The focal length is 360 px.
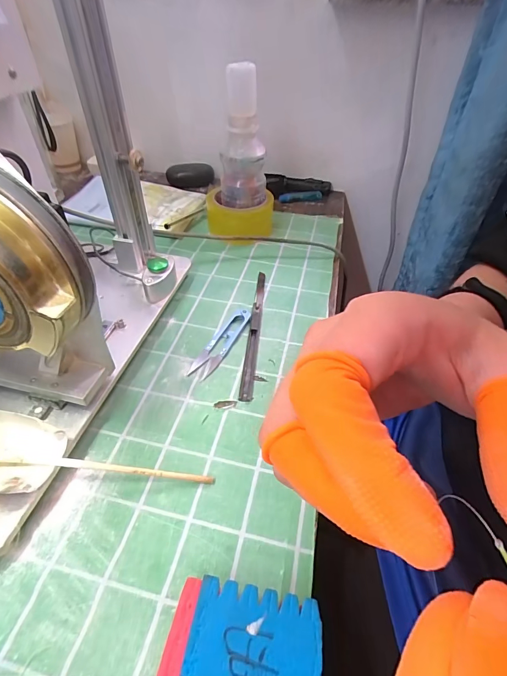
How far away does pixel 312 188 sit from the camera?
0.63 metres

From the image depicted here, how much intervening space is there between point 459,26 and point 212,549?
66.9cm

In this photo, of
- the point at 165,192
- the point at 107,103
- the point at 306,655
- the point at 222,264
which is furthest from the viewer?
the point at 165,192

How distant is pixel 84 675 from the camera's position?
0.642 feet

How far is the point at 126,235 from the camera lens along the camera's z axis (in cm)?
40.6

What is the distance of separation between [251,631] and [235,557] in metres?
0.05

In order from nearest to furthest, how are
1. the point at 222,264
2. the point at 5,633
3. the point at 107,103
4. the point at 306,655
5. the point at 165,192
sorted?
1. the point at 306,655
2. the point at 5,633
3. the point at 107,103
4. the point at 222,264
5. the point at 165,192

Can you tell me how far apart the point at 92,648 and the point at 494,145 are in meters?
0.64

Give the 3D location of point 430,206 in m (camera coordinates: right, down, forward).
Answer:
(0.285, -0.211, 0.571)

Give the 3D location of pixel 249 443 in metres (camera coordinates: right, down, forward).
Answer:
(-0.003, 0.087, 0.294)

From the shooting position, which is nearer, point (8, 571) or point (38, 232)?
point (38, 232)

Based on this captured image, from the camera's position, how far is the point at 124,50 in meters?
0.79

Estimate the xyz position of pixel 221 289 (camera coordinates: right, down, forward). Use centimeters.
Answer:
(-4.0, -5.9, 43.9)

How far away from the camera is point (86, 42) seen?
0.945ft

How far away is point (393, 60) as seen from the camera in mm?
511

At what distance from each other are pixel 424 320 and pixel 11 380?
1.009ft

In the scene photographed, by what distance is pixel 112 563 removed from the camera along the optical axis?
0.762 feet

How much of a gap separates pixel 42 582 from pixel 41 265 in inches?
7.75

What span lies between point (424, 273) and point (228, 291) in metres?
0.37

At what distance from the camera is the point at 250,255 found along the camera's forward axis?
49.0 cm

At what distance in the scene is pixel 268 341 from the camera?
37.8cm

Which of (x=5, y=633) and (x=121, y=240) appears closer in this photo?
(x=5, y=633)

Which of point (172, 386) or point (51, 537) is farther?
point (172, 386)
